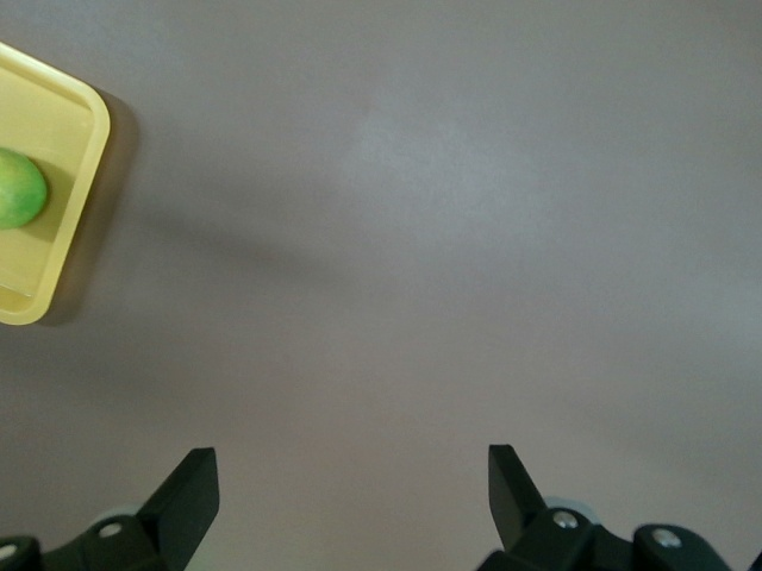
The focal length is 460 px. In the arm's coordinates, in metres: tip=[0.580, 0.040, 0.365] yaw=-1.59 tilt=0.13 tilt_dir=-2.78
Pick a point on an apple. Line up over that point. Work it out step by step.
Apple: pixel (18, 187)
Where the gripper would land: (354, 264)
Gap right in the image ≈ -0.306 m
Gap up in the image ≈ 0.090 m
Image right, in the arm's axes = (cos(yaw), sin(yaw)) = (cos(-1.59), sin(-1.59)) = (-0.019, -1.000)
Image up, in the arm's axes = (-sin(yaw), cos(yaw)) = (1.000, -0.019)
Move = gap right · image right + gap up · image up = -0.306 · (-0.019, -1.000) + 0.090 · (1.000, -0.019) = (0.096, 0.304) m
Goal = tip + move = (0.580, 0.040) + (0.096, 0.304) = (0.676, 0.344) m
Distance to move = √(0.096² + 0.304²) = 0.319 m
Lined up to begin with (within 0.02 m)? 0.319 ≥ 0.02, so no
